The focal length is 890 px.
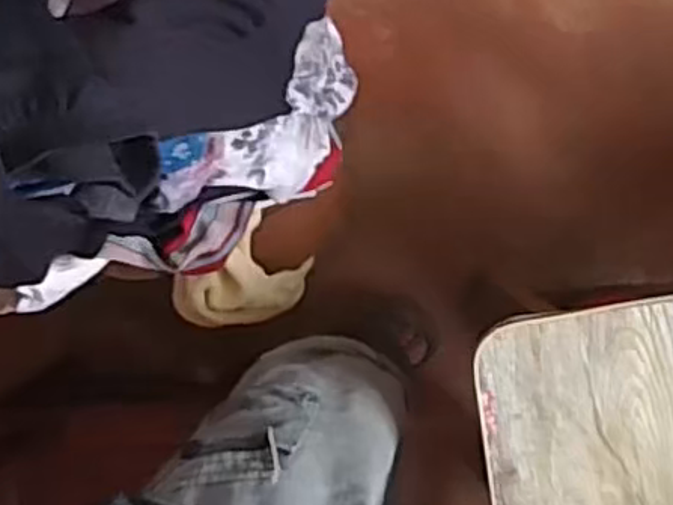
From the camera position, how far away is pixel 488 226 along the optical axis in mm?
1292

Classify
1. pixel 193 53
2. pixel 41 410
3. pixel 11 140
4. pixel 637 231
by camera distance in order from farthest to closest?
pixel 637 231, pixel 41 410, pixel 193 53, pixel 11 140

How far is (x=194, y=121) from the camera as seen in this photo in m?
0.73

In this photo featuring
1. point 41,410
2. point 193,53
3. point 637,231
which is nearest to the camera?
point 193,53

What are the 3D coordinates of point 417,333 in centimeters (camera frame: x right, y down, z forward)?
(12.1, 11.5, 128.3)

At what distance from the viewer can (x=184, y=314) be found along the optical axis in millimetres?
971

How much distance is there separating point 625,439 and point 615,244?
0.58 meters

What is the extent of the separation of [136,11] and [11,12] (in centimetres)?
8.4

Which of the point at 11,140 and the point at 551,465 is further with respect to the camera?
the point at 551,465

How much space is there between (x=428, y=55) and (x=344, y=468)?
802 millimetres

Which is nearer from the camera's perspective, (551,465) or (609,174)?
(551,465)

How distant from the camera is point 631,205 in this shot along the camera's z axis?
1.24 metres

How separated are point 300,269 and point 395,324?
0.31m

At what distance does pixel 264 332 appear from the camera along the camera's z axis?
128.0 centimetres

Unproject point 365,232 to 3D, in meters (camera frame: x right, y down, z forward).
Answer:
(0.046, -0.030, 1.295)

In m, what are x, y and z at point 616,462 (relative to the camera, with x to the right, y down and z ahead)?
(0.228, 0.168, 0.708)

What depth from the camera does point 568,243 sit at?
126.2cm

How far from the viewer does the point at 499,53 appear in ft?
4.26

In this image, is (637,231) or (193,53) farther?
(637,231)

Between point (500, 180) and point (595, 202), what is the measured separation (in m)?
0.14

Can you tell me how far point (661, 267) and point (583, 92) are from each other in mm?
278

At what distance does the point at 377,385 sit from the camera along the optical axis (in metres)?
0.79

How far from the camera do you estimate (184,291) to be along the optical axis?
3.116 ft
